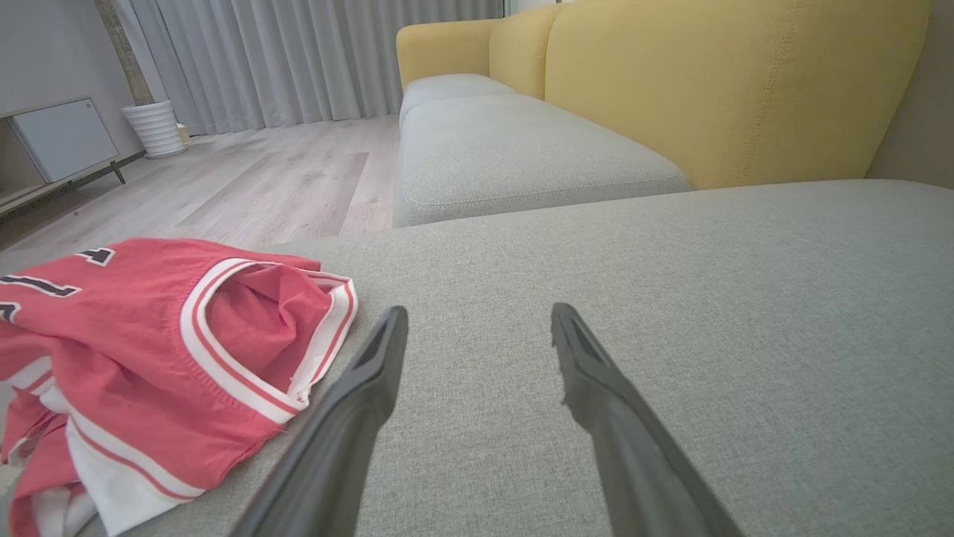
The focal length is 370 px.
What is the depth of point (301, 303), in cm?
25.8
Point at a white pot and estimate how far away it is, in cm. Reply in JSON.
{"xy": [150, 118], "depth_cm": 254.4}
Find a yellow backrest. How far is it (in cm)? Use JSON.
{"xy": [753, 84], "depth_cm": 57.5}
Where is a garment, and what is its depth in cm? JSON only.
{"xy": [174, 336], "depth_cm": 20.9}
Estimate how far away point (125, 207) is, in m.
1.76
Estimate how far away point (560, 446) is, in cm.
19.8
